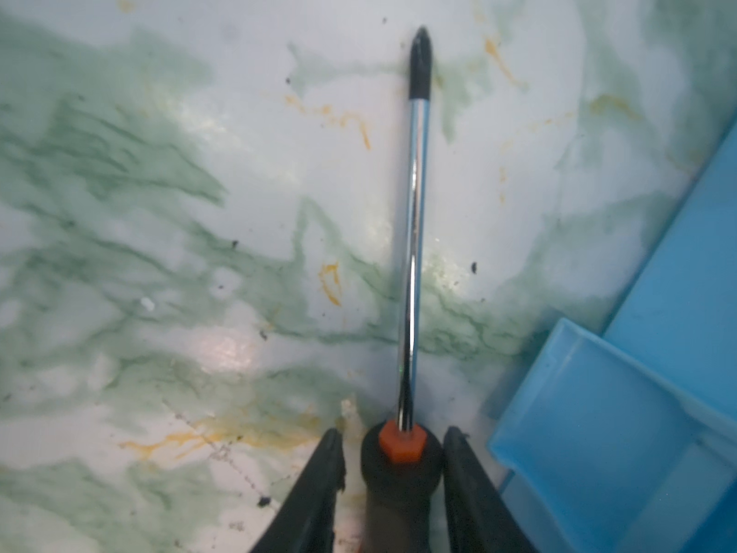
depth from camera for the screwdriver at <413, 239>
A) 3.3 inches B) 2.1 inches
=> A
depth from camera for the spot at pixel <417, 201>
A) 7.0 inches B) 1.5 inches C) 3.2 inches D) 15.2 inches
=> C
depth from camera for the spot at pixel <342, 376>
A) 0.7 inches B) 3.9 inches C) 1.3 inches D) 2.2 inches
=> B
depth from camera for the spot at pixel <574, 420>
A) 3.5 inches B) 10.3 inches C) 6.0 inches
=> A
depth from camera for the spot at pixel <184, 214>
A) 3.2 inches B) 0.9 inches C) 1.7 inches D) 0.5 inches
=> A
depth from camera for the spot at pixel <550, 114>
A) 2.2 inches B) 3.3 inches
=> B
